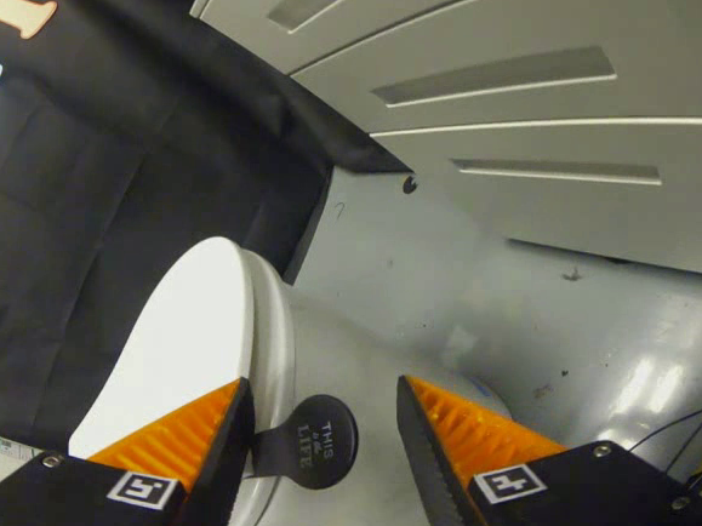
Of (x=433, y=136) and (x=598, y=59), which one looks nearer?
(x=598, y=59)

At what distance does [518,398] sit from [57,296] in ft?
3.568

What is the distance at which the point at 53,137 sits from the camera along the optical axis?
818 millimetres

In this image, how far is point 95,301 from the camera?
0.919 metres

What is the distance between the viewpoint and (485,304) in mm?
635

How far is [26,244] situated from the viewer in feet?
2.639

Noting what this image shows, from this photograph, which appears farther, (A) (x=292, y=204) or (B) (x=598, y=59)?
(A) (x=292, y=204)

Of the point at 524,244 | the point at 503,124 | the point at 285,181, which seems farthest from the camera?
the point at 285,181

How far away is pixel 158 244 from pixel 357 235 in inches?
21.57

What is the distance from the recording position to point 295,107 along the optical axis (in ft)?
3.575

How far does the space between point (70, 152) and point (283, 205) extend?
0.668 meters

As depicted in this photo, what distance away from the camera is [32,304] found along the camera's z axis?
817 millimetres

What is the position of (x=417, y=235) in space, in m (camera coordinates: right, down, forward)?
(0.139, -0.063, 0.817)

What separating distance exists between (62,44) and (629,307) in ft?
4.958

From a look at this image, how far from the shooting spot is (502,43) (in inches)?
7.08

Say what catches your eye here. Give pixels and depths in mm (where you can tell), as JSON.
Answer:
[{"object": "grey panelled door", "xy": [512, 70], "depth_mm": 204}, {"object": "small white box", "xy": [0, 459]}]

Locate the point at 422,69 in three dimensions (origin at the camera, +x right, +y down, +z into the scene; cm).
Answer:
(5.3, -15.6, 24.9)

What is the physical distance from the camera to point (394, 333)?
29.80 inches
